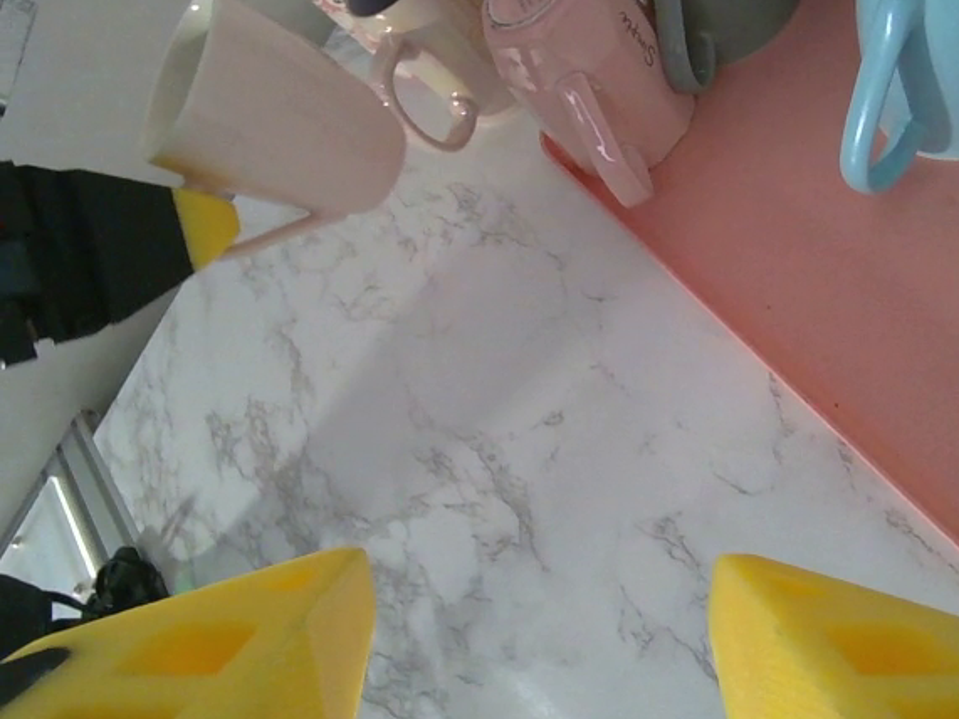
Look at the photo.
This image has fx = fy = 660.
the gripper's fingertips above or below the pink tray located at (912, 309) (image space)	below
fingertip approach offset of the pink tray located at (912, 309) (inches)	7.4
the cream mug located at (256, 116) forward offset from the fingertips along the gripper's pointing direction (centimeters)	20.2
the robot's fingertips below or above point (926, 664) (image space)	above
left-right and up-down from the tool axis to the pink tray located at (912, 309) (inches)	6.1 to the right, then 1.5 down
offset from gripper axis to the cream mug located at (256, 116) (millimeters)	115 to the left, then 39 up
